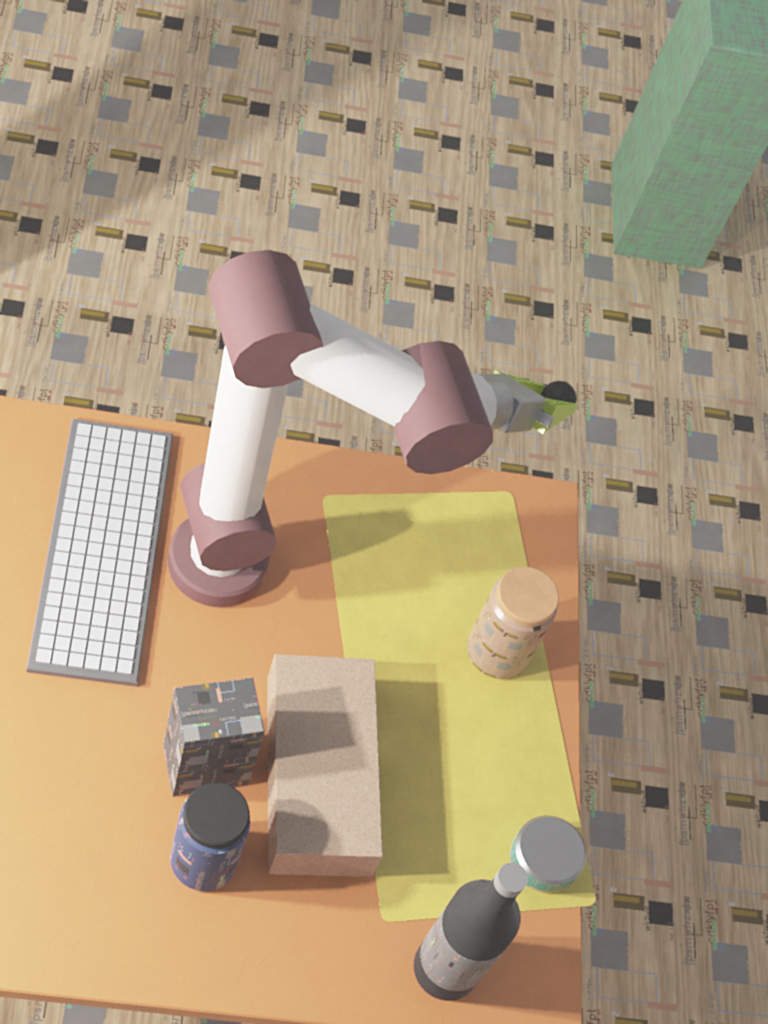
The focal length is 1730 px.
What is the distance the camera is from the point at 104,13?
11.653ft

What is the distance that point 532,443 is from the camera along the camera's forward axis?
3190 millimetres

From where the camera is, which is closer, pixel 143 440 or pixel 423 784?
pixel 423 784

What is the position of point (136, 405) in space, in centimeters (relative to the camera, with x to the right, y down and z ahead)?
(-44.0, -18.9, 306.9)

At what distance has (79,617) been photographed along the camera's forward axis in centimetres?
205.9

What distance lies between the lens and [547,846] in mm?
1998

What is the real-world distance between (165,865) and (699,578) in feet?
4.75

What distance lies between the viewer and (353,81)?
3.58 metres

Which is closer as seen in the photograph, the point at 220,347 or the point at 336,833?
the point at 336,833

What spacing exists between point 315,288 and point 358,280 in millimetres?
89

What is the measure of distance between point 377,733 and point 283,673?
146 millimetres

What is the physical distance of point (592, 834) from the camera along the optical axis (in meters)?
2.81

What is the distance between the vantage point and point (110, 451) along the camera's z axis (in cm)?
218.7

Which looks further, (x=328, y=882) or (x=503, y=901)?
(x=328, y=882)

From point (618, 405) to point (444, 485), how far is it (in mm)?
1076

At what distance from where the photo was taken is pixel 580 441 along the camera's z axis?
3.21 m

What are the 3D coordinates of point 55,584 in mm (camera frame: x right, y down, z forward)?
(-395, 87, 2075)
